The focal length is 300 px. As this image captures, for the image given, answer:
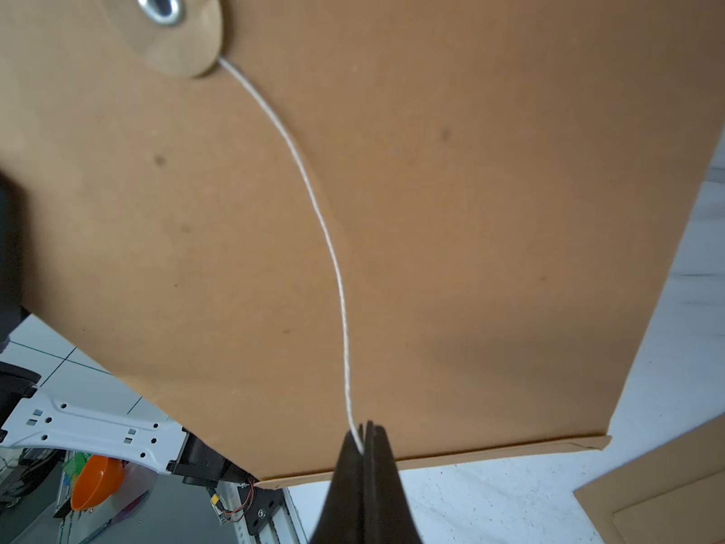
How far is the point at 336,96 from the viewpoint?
71 mm

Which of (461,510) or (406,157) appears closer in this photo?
(406,157)

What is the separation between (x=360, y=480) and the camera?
73 mm

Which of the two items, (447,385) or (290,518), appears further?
(290,518)

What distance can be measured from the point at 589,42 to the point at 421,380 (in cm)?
12.4

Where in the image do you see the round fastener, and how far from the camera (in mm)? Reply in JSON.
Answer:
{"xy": [167, 33], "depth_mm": 63}

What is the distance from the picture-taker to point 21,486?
109.4cm

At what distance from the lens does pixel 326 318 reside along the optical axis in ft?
0.388

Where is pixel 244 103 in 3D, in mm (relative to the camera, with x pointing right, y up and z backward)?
(-28, 37, -72)

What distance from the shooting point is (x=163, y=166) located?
0.082 metres

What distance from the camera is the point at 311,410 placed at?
0.532 feet

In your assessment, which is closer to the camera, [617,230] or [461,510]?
[617,230]

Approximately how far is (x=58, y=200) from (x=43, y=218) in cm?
1.1

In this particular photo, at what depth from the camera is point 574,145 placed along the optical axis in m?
0.078

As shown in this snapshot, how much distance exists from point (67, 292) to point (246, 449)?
138mm

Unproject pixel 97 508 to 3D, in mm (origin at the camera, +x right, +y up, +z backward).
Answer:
(-616, -513, -707)

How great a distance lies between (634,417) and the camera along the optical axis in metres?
0.319

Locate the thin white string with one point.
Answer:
[318,212]

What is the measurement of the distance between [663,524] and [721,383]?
14.1cm
